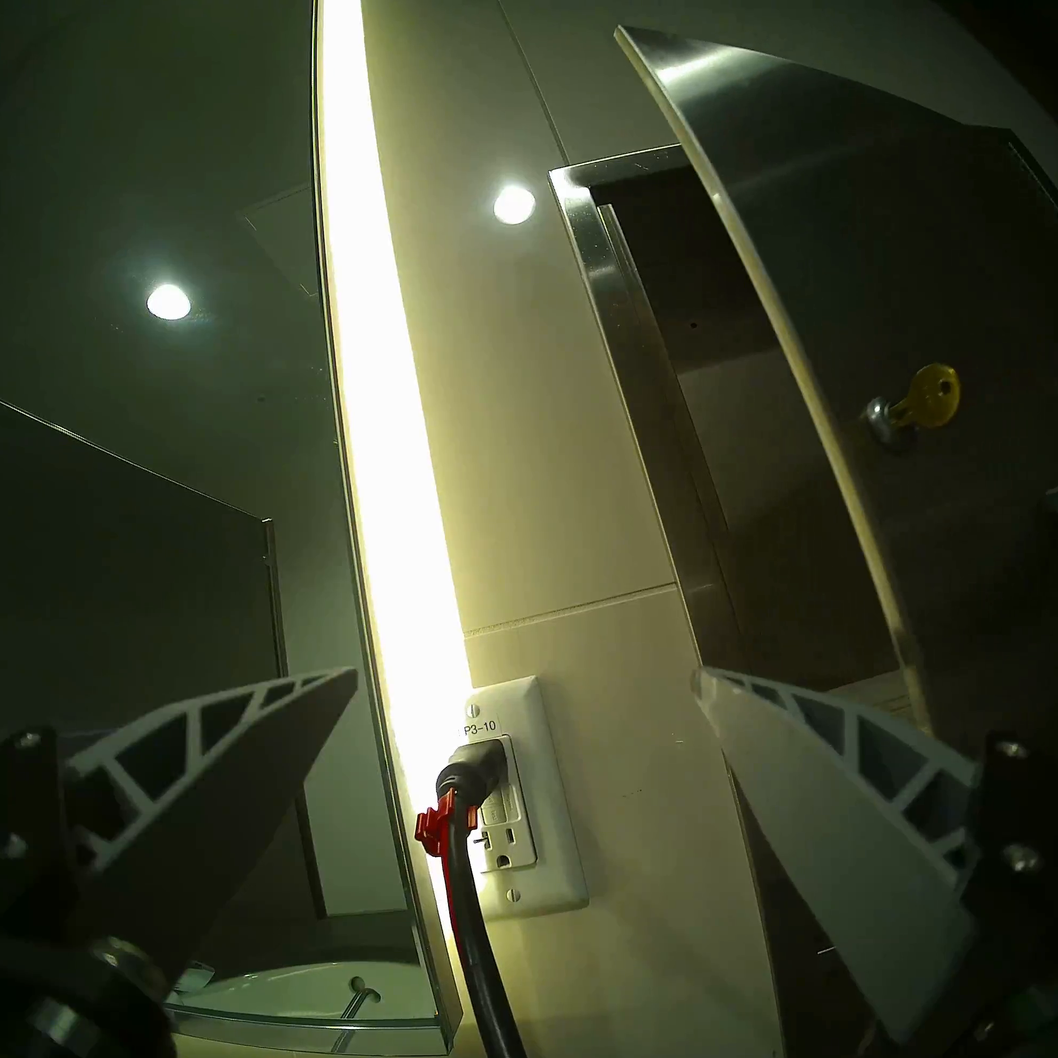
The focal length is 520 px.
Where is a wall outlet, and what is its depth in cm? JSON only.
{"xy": [526, 802], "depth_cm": 26.3}
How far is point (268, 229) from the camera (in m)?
1.348
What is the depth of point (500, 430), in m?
0.315
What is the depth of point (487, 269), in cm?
34.2
